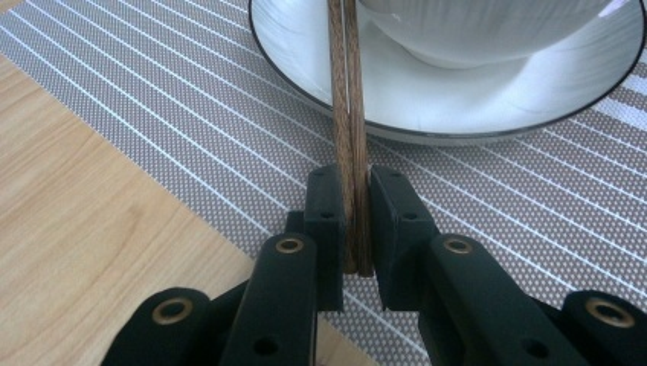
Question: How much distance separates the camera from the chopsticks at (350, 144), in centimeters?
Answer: 10.7 cm.

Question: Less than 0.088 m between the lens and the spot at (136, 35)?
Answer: No.

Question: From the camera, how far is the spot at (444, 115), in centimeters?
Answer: 15.1 cm.

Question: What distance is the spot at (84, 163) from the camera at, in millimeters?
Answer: 162 mm.

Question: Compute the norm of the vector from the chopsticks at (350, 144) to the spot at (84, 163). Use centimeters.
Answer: 13.8 cm.

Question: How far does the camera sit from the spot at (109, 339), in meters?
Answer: 0.122 m.

